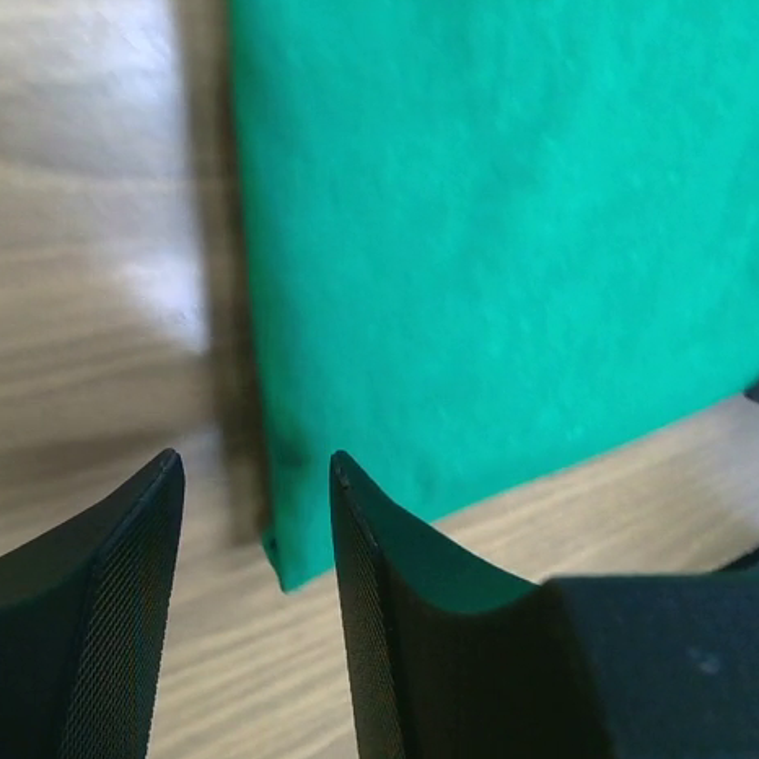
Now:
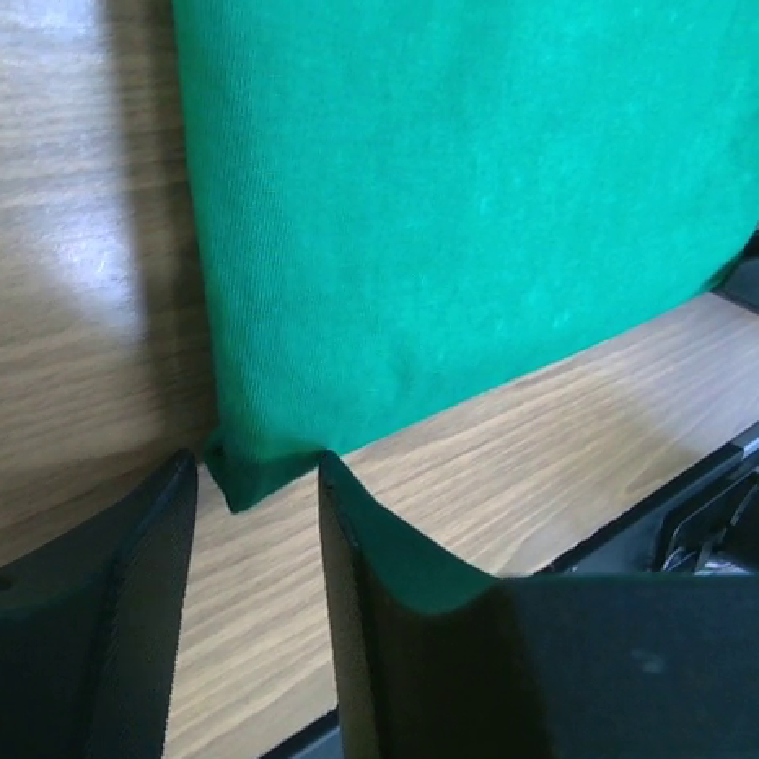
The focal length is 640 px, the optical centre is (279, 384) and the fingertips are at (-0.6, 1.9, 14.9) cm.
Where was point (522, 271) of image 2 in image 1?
[533, 397]
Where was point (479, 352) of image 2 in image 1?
[496, 462]
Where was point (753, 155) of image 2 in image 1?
out of view
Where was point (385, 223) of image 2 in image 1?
[407, 370]
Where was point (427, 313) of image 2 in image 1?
[446, 436]
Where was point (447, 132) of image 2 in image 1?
[460, 301]
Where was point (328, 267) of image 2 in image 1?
[363, 406]
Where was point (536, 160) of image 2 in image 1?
[543, 309]
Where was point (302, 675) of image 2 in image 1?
[344, 728]
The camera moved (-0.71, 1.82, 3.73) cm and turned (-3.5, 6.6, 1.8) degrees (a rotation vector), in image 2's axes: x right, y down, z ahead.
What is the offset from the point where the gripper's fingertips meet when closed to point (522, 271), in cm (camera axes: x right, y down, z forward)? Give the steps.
In image 1: (533, 397)
Lens distortion: small
Without the rotation = (533, 397) rotated by (3.5, -6.6, -1.8) degrees = (451, 352)
Disparity in y = 352 − 271 = 81 px
Pixels from centre = 352 − 384 = -32 px
Depth = (focal length × move down − pixels from centre × move ahead) ÷ disparity = (640 × 1.82 − (-32) × 3.73) ÷ 81 = (1164.8 − (-119.36)) ÷ 81 = 1284.16 ÷ 81 = 15.9 cm
Right of the camera = (x − centre x) × depth ÷ focal length = (522 − 279) × 15.9 ÷ 640 = 6.0 cm
Down from the camera = (y − centre y) × depth ÷ focal length = (271 − 384) × 15.9 ÷ 640 = -2.8 cm
From the fingertips = (right, down, depth) − fingertips = (6.0, -2.8, 15.9) − (-0.6, 1.9, 14.9) = (6.6, -4.7, 1.0) cm
Would closing now pinch that exact spot? no
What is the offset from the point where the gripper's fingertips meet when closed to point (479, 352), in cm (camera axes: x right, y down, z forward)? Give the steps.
In image 1: (496, 462)
Lens distortion: small
Without the rotation = (496, 462) rotated by (3.5, -6.6, -1.8) degrees = (417, 415)
Disparity in y = 415 − 352 = 63 px
Pixels from centre = 415 − 384 = 31 px
Depth = (focal length × move down − pixels from centre × move ahead) ÷ disparity = (640 × 1.82 − 31 × 3.73) ÷ 63 = (1164.8 − 115.63) ÷ 63 = 1049.17 ÷ 63 = 16.7 cm
Right of the camera = (x − centre x) × depth ÷ focal length = (479 − 279) × 16.7 ÷ 640 = 5.2 cm
Down from the camera = (y − centre y) × depth ÷ focal length = (352 − 384) × 16.7 ÷ 640 = -0.8 cm
From the fingertips = (right, down, depth) − fingertips = (5.2, -0.8, 16.7) − (-0.6, 1.9, 14.9) = (5.8, -2.7, 1.8) cm
Would closing now pinch that exact spot? no
